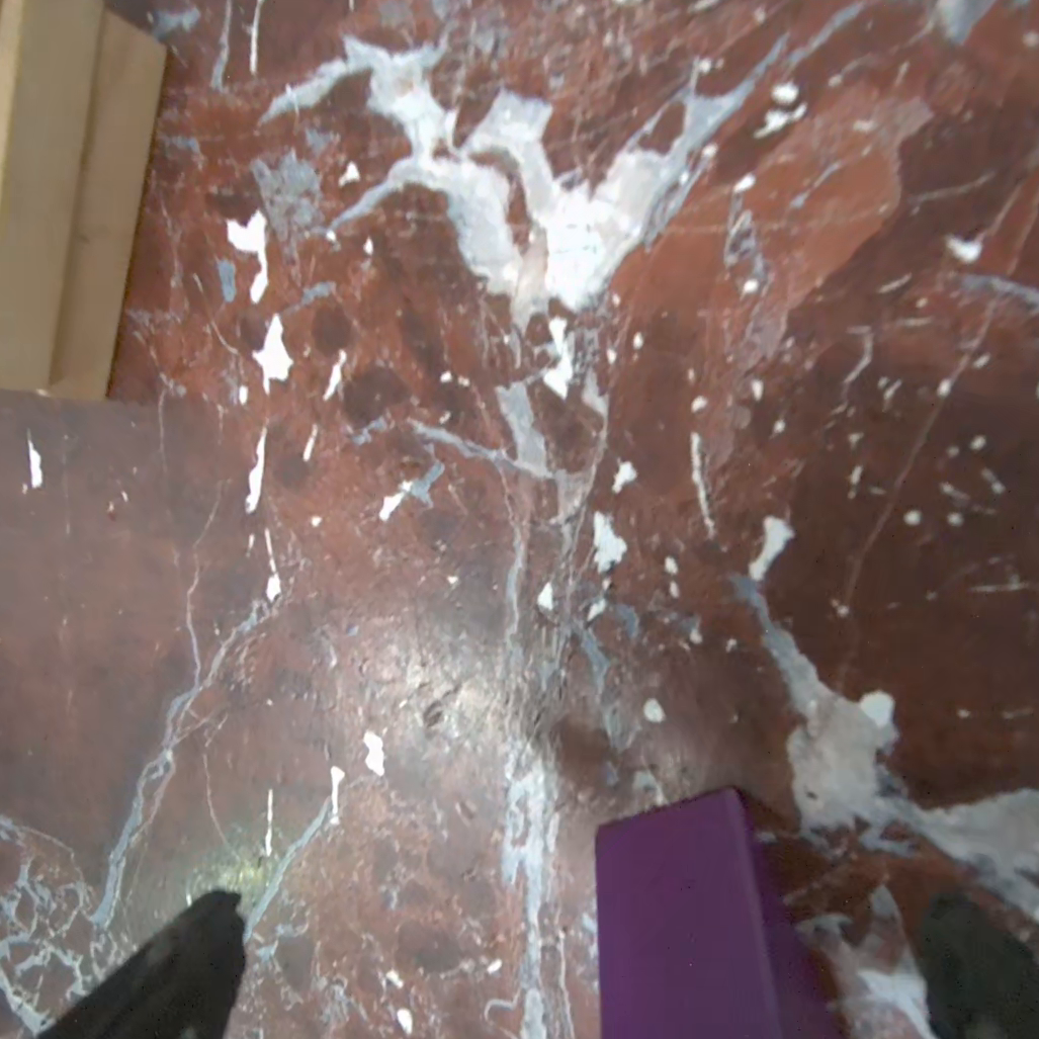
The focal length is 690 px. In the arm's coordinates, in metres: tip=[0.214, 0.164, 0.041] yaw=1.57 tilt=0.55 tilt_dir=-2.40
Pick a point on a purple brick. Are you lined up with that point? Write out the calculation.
Purple brick: pixel (702, 962)
Where the gripper would land: (632, 818)
Offset right in the picture ≈ 0.016 m
Offset up in the picture ≈ -0.012 m
Picture right, in the arm's axes = (cos(yaw), sin(yaw)) = (cos(1.57), sin(1.57)) = (0.001, 1.000)
Picture up, in the arm's axes = (-sin(yaw), cos(yaw)) = (-1.000, 0.001)
Move = offset right × picture right + offset up × picture up = 0.016 × (0.001, 1.000) + (-0.012) × (-1.000, 0.001) = (0.012, 0.016) m
New position = tip + move = (0.214, 0.164) + (0.012, 0.016) = (0.226, 0.180) m
Distance to move = √(0.012² + 0.016²) = 0.02000 m
Lined up (within 0.02 m)? 0.02000 ≥ 0.02, so no
